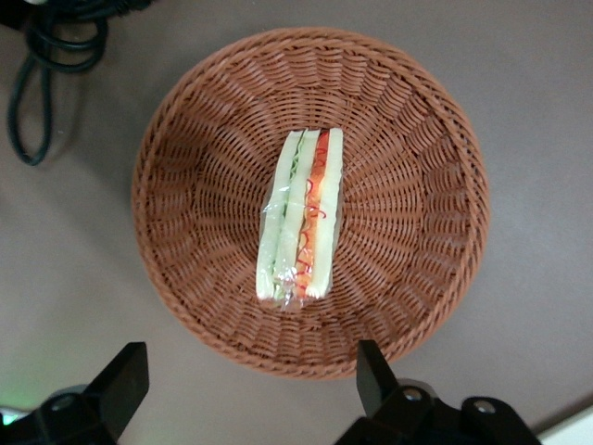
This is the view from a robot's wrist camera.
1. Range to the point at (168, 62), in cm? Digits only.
32.9
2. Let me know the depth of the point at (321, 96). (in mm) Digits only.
311
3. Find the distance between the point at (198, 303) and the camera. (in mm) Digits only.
337
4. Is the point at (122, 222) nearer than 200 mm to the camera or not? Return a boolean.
False
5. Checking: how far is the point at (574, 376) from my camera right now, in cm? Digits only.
35.4
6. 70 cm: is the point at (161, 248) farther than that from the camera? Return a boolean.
False
